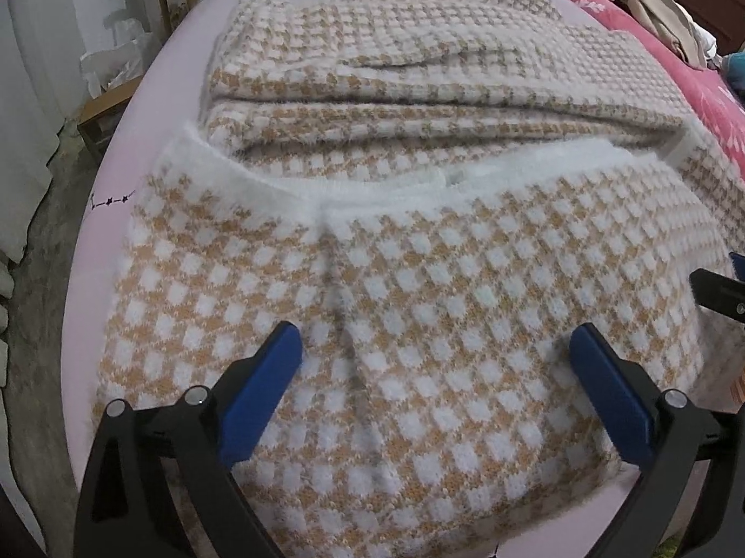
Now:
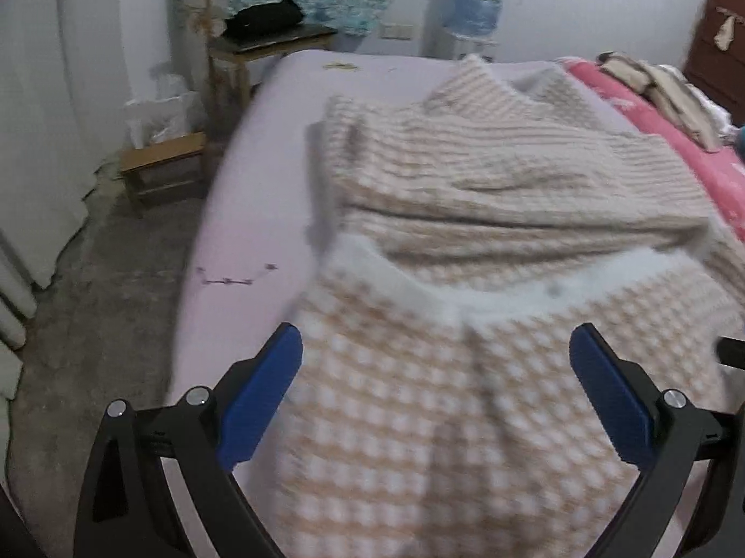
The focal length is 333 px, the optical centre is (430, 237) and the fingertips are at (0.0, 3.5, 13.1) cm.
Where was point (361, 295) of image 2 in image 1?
[181, 191]
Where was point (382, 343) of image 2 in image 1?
[212, 249]
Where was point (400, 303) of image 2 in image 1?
[228, 199]
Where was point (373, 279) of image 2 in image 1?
[196, 171]
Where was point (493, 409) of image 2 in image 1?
[343, 337]
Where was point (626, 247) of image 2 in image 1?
[573, 135]
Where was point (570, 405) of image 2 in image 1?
[454, 341]
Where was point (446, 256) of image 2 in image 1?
[320, 141]
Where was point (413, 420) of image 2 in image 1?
[238, 345]
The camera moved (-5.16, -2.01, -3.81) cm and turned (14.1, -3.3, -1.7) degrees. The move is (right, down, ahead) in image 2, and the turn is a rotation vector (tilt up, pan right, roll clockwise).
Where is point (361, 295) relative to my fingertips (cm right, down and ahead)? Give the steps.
In image 1: (181, 191)
Lens distortion: too large to triangulate
Depth by eye ≈ 14.7 cm
Right of the camera = (x − centre x) × depth ÷ focal length = (361 − 430) × 14.7 ÷ 333 = -3.0 cm
Down from the camera = (y − centre y) × depth ÷ focal length = (295 − 237) × 14.7 ÷ 333 = 2.6 cm
From the fingertips = (right, down, depth) − fingertips = (-3.0, 2.6, 14.7) − (0.0, 3.5, 13.1) = (-3.0, -0.9, 1.6) cm
Between the fingers? no
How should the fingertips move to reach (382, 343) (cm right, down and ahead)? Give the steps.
In image 1: (212, 249)
Lens distortion: too large to triangulate
Depth by eye ≈ 14.2 cm
Right of the camera ≈ -2.1 cm
Down from the camera ≈ 4.7 cm
From the fingertips = (right, down, depth) − fingertips = (-2.1, 4.7, 14.2) − (0.0, 3.5, 13.1) = (-2.1, 1.2, 1.1) cm
Between the fingers? maybe
